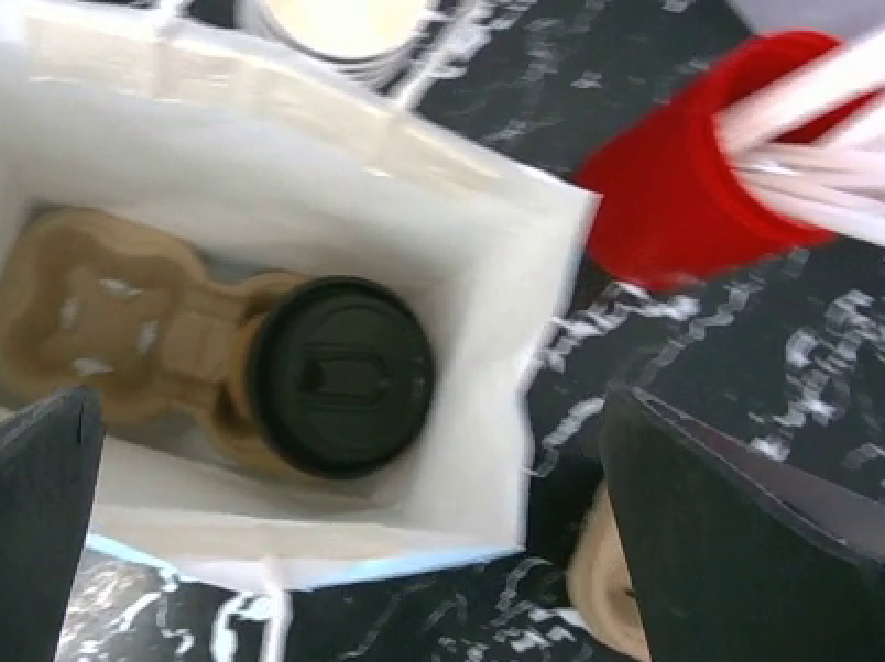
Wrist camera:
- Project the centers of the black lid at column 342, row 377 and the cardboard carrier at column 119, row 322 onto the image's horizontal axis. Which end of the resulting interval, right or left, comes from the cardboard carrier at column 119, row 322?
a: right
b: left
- b
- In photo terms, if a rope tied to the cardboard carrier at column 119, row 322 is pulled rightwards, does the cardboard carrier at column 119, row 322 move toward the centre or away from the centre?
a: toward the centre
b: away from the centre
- a
